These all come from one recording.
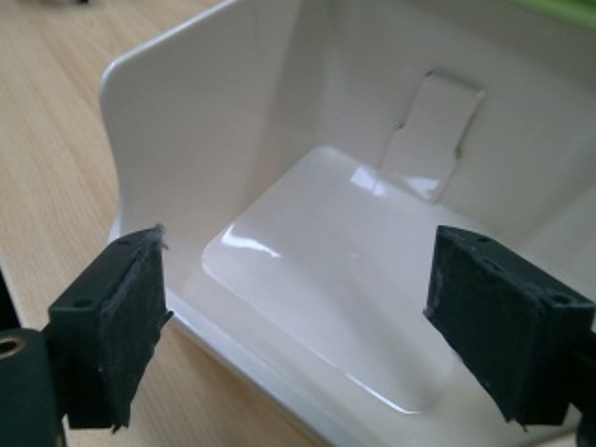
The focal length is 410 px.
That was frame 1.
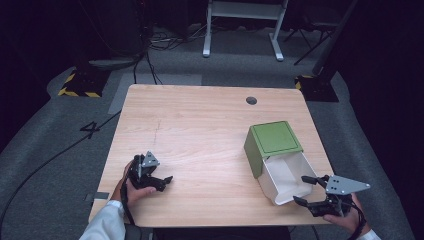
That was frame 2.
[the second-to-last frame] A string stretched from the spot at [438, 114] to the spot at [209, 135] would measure 0.12 metres.
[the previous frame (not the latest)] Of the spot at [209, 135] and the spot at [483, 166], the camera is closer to the spot at [209, 135].
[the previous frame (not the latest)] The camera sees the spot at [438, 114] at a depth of 0.22 metres.
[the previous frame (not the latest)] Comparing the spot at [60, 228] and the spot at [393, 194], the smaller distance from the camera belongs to the spot at [60, 228].
